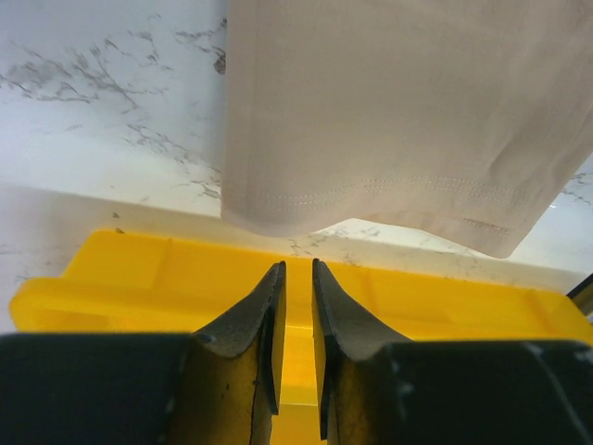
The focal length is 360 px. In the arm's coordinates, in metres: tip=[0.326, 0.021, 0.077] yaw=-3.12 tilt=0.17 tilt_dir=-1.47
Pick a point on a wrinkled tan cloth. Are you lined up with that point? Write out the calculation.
Wrinkled tan cloth: pixel (435, 116)
Going straight down, the gripper lands at: (300, 180)
Gap right in the picture ≈ 0.065 m
Gap up in the picture ≈ 0.038 m
Picture right, in the arm's axes = (cos(yaw), sin(yaw)) = (cos(-3.12), sin(-3.12)) = (-1.000, -0.022)
Picture up, in the arm's axes = (-sin(yaw), cos(yaw)) = (0.022, -1.000)
Move = gap right * picture right + gap up * picture up = 0.065 * (-1.000, -0.022) + 0.038 * (0.022, -1.000) = (-0.064, -0.039) m
New position = tip + move = (0.326, 0.021) + (-0.064, -0.039) = (0.262, -0.018) m
Length of the move = sqrt((-0.064)^2 + (-0.039)^2) = 0.075 m
Lined up (within 0.02 m)? 0.075 >= 0.02, so no
